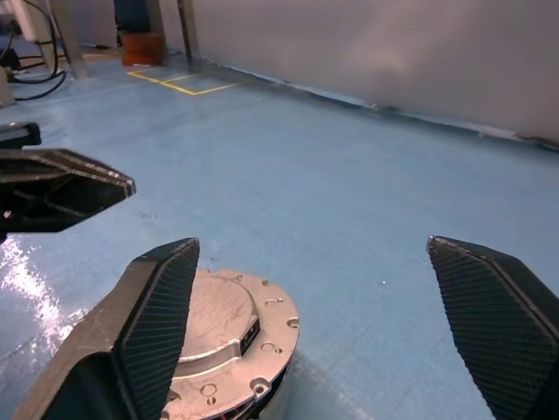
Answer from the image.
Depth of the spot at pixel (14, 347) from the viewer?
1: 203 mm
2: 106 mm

1

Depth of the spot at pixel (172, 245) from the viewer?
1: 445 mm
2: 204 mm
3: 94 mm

3

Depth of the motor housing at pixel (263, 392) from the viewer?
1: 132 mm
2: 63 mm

1

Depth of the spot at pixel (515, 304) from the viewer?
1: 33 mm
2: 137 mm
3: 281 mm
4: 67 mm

4

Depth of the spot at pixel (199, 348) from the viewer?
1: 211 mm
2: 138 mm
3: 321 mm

2

